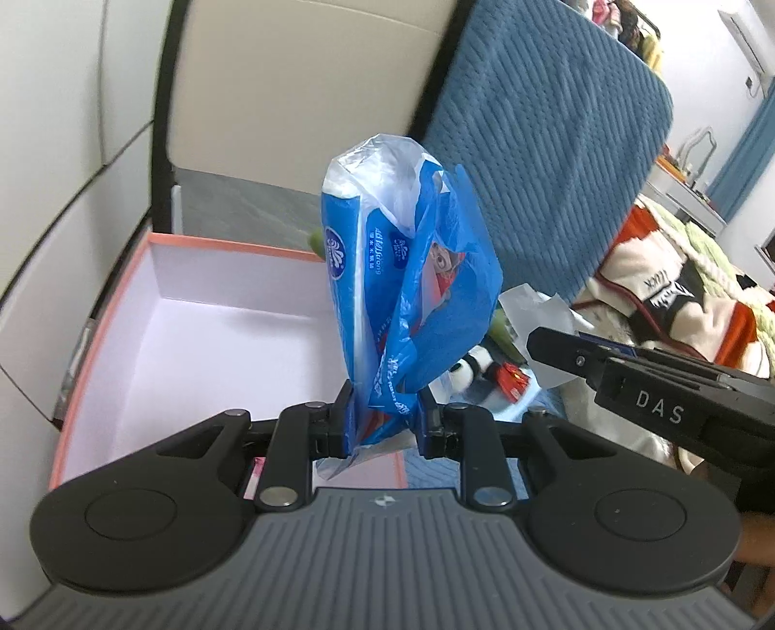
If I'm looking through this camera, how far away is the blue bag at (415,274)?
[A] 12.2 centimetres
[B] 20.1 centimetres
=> A
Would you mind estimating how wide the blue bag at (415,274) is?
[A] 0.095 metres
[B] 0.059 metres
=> B
